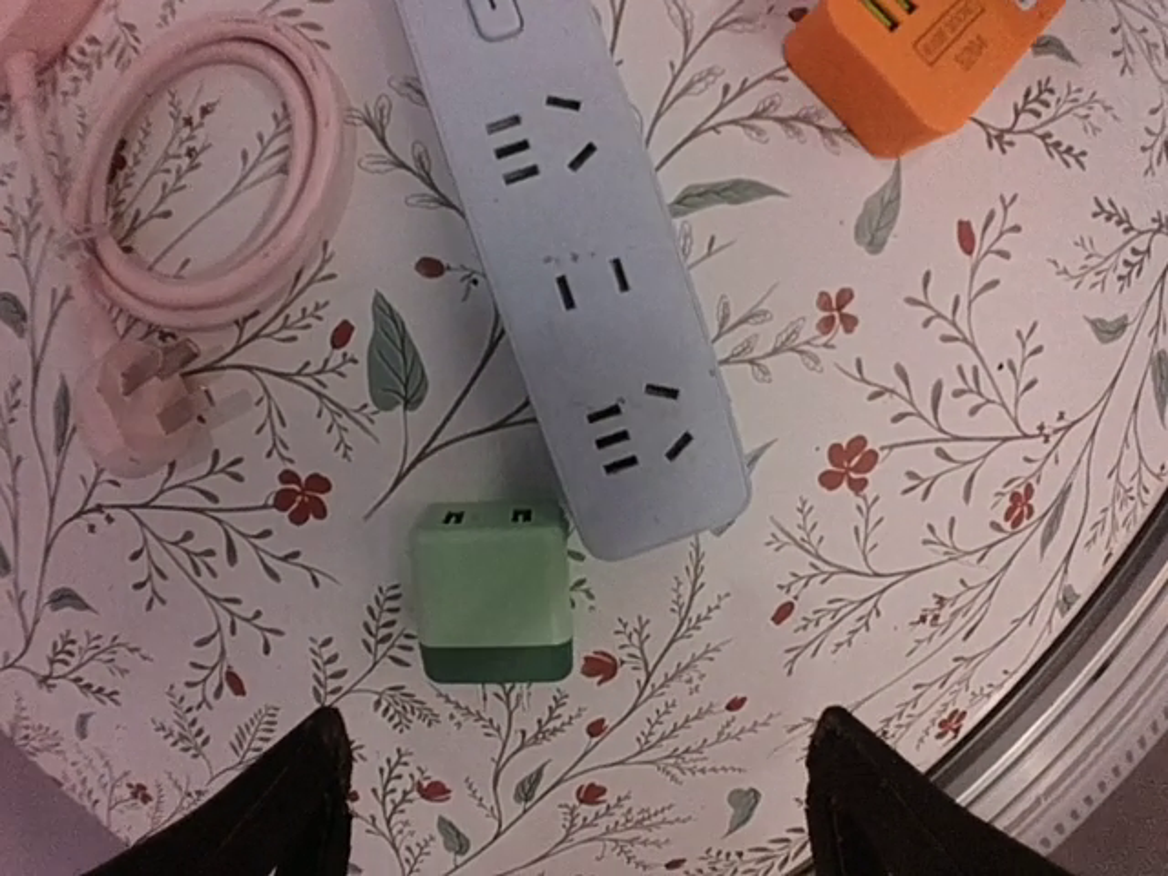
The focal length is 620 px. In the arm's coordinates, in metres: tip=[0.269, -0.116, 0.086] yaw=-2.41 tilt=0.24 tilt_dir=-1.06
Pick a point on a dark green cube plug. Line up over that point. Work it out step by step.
Dark green cube plug: pixel (488, 561)
Spot straight below the gripper: (568, 591)
Gap right in the image ≈ -0.020 m
Gap up in the image ≈ 0.008 m
Image right, in the arm's axes = (cos(yaw), sin(yaw)) = (cos(-2.41), sin(-2.41)) = (-0.744, -0.668)
Image up, in the arm's axes = (-sin(yaw), cos(yaw)) = (0.668, -0.744)
Move = gap right × image right + gap up × image up = -0.020 × (-0.744, -0.668) + 0.008 × (0.668, -0.744) = (0.020, 0.007) m
New position = tip + move = (0.269, -0.116) + (0.020, 0.007) = (0.289, -0.109) m
Length of the move = √(0.020² + 0.007²) = 0.021 m
Lined up to begin with (within 0.02 m)? 0.021 ≥ 0.02, so no
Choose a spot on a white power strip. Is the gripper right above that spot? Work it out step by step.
White power strip: pixel (521, 81)
Spot straight below the gripper: (568, 591)
Gap right in the image ≈ -0.010 m
Gap up in the image ≈ 0.122 m
Image right, in the arm's axes = (cos(yaw), sin(yaw)) = (cos(-2.41), sin(-2.41)) = (-0.744, -0.668)
Image up, in the arm's axes = (-sin(yaw), cos(yaw)) = (0.668, -0.744)
Move = gap right × image right + gap up × image up = -0.010 × (-0.744, -0.668) + 0.122 × (0.668, -0.744) = (0.089, -0.084) m
New position = tip + move = (0.269, -0.116) + (0.089, -0.084) = (0.358, -0.200) m
Length of the move = √(0.089² + (-0.084)²) = 0.122 m
Lined up (within 0.02 m)? 0.122 ≥ 0.02, so no
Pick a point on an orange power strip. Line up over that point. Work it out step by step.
Orange power strip: pixel (902, 68)
Spot straight below the gripper: (568, 591)
Gap right in the image ≈ 0.083 m
Gap up in the image ≈ 0.133 m
Image right, in the arm's axes = (cos(yaw), sin(yaw)) = (cos(-2.41), sin(-2.41)) = (-0.744, -0.668)
Image up, in the arm's axes = (-sin(yaw), cos(yaw)) = (0.668, -0.744)
Move = gap right × image right + gap up × image up = 0.083 × (-0.744, -0.668) + 0.133 × (0.668, -0.744) = (0.027, -0.154) m
New position = tip + move = (0.269, -0.116) + (0.027, -0.154) = (0.296, -0.270) m
Length of the move = √(0.027² + (-0.154)²) = 0.156 m
Lined up to begin with (within 0.02 m)? 0.156 ≥ 0.02, so no
